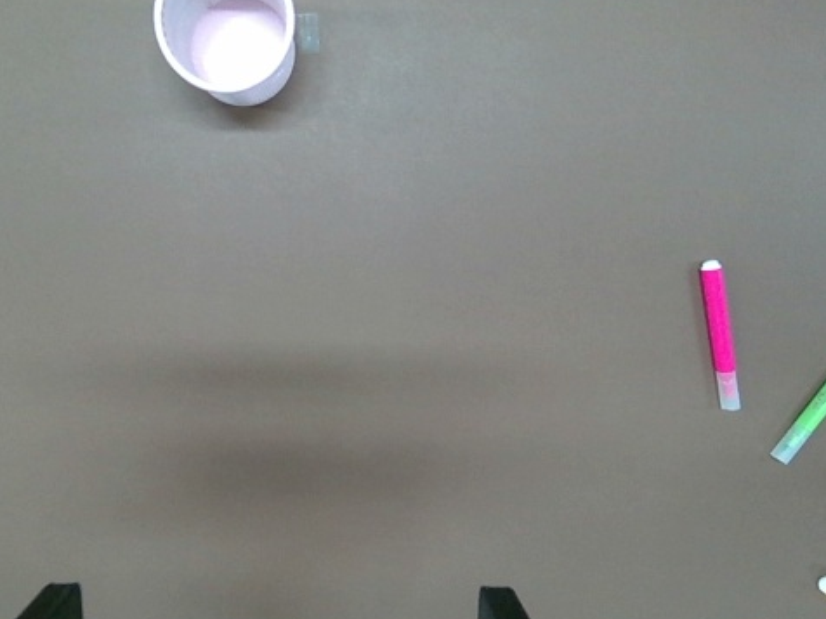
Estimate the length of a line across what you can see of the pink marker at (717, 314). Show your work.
True size ≈ 13.5 cm
Edges: (709, 260), (732, 410)
Size in pixels = √((732 − 709)² + (410 − 260)²) = 152 px
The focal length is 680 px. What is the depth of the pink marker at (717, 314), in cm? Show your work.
Depth = focal length × true size / size in pixels = 680 × 13.5 / 152 = 60.4 cm
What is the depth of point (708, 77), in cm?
52.3
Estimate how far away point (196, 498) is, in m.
0.611
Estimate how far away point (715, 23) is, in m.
0.514
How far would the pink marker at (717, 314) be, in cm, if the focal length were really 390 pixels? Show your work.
Depth = focal length × true size / size in pixels = 390 × 13.5 / 152 = 34.6 cm
